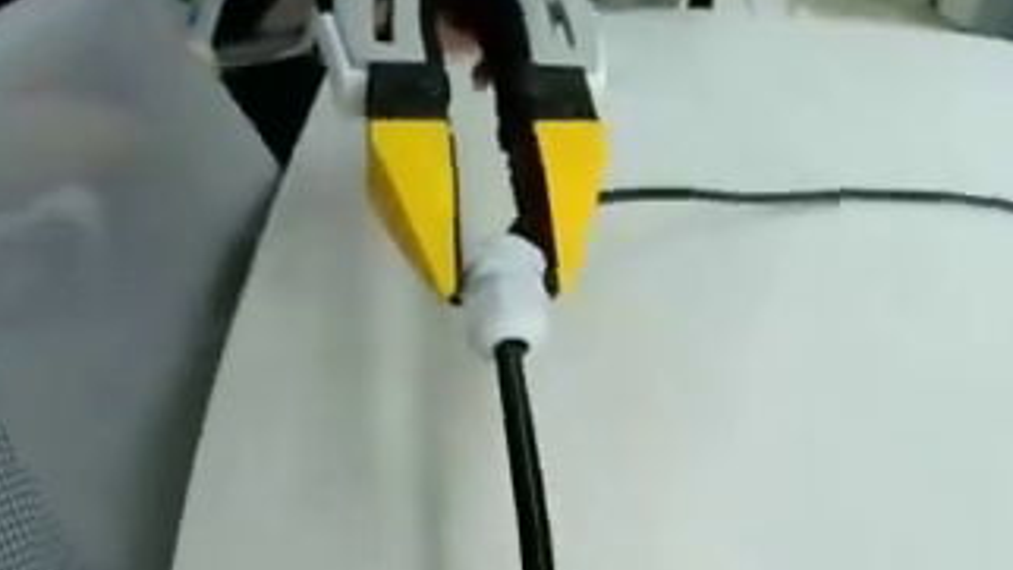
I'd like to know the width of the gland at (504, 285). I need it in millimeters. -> The gland at (504, 285): about 20 mm.
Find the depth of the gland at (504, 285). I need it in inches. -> Looks like 6.1 in.
